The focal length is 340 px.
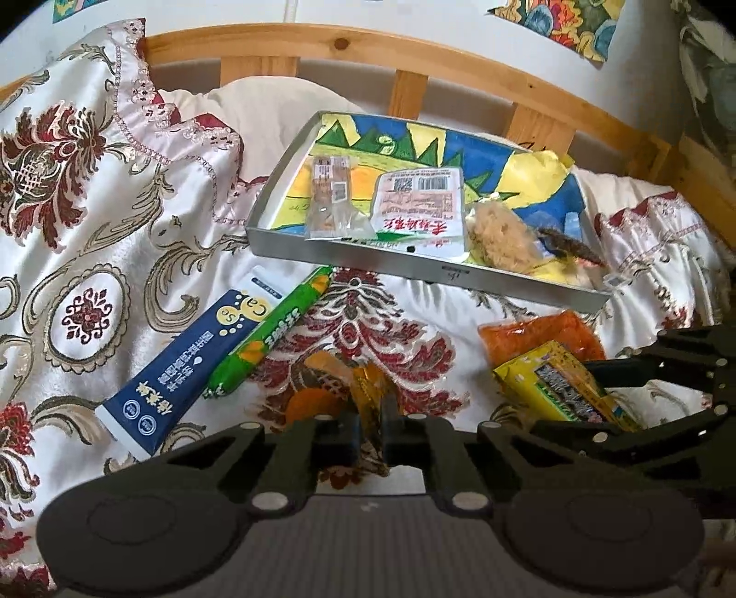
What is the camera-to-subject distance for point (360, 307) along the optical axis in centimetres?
25.9

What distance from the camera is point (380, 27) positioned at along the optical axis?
374 millimetres

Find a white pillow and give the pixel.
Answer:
(258, 115)

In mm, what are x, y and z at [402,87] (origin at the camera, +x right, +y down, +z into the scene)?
(46, -329, 400)

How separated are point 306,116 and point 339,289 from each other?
27.9 centimetres

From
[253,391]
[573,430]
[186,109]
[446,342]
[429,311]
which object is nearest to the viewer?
[573,430]

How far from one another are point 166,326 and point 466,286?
0.25 metres

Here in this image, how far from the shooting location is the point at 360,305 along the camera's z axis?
0.26m

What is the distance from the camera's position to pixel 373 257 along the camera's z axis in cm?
27.8

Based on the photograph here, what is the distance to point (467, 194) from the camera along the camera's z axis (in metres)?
0.37

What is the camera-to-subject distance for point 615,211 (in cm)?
37.8

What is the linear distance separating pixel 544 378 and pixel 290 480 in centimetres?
16.4

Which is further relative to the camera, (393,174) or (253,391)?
(393,174)

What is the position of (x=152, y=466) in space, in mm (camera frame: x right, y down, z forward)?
(-51, 35, 63)

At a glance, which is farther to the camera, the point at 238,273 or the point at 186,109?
the point at 186,109

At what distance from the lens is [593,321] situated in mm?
290

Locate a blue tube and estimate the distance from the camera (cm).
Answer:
[184, 368], 18.9 cm

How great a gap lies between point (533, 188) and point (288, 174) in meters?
0.31

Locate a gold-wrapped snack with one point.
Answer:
(368, 391)

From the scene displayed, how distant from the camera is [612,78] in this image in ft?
1.24

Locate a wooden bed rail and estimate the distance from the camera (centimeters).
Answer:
(414, 51), 35.7 centimeters
